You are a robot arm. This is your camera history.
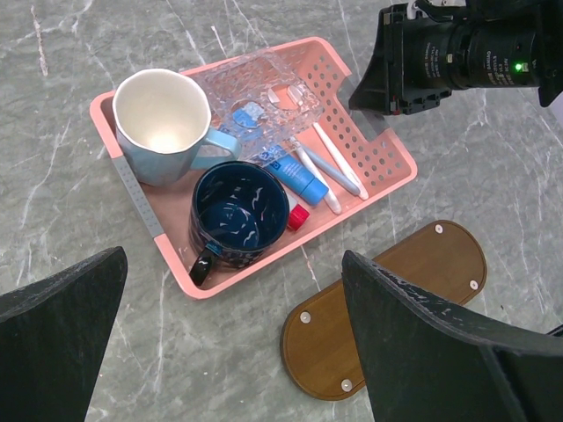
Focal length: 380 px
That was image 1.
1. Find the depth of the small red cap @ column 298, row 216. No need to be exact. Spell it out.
four hundred twenty-eight millimetres
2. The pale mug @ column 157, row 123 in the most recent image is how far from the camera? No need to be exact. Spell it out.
three hundred thirty millimetres
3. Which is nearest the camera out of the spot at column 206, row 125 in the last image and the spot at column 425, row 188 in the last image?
the spot at column 206, row 125 in the last image
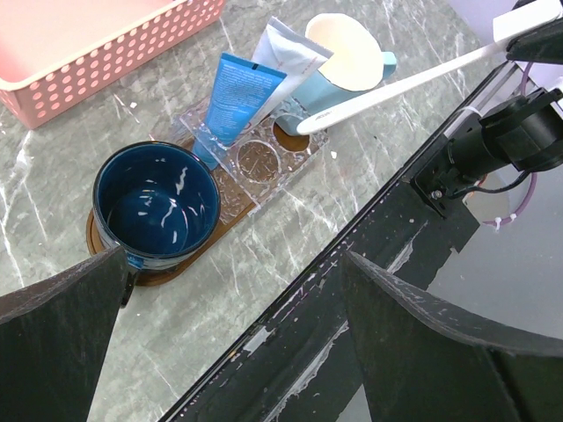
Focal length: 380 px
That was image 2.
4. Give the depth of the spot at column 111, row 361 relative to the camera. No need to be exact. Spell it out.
three hundred fifteen millimetres
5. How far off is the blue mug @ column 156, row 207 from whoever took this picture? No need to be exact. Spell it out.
three hundred thirty-two millimetres
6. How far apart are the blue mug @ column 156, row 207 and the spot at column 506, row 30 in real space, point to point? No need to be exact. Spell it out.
two hundred seventy-four millimetres
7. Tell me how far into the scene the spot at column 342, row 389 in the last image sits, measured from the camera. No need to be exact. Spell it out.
three hundred ninety millimetres
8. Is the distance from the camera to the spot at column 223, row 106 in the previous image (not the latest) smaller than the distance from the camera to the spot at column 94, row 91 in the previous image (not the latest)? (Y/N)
Y
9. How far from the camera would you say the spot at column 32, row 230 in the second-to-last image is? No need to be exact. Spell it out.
three hundred forty-seven millimetres
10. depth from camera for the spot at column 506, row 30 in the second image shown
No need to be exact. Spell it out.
one hundred ninety-five millimetres
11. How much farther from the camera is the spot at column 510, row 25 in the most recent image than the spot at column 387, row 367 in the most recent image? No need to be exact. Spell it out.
ninety-one millimetres
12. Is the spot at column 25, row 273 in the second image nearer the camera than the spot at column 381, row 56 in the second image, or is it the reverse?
the spot at column 25, row 273 in the second image
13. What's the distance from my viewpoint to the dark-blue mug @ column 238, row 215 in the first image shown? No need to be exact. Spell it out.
four hundred three millimetres
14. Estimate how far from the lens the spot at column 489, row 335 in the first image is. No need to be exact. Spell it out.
seventy-three millimetres
